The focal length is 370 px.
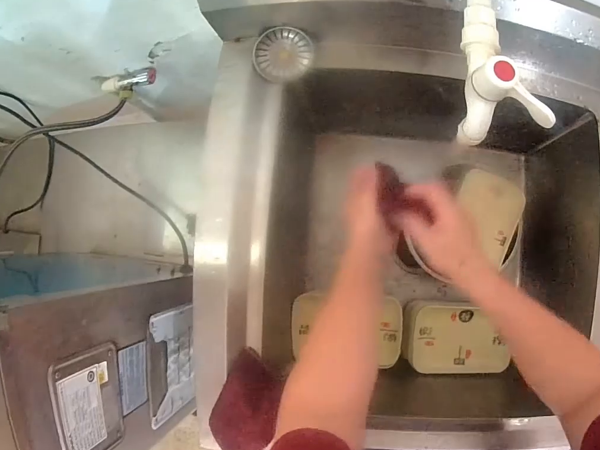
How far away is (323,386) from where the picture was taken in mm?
330

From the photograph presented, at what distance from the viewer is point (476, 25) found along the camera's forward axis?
22.7 cm

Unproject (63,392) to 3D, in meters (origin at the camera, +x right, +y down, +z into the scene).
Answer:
(-0.241, 0.150, 0.275)

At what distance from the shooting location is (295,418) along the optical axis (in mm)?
322

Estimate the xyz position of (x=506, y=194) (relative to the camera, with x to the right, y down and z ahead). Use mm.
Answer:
(362, -64, 572)

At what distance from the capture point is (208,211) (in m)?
0.45

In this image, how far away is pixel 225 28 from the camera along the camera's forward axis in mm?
433

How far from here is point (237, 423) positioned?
1.343 feet

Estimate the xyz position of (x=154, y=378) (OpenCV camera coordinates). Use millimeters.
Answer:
(-211, 206, 452)

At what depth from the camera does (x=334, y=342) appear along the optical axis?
0.36 m

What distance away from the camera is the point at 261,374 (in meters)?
0.43

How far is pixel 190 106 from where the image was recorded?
79.1cm

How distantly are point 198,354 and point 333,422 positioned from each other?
0.671 feet
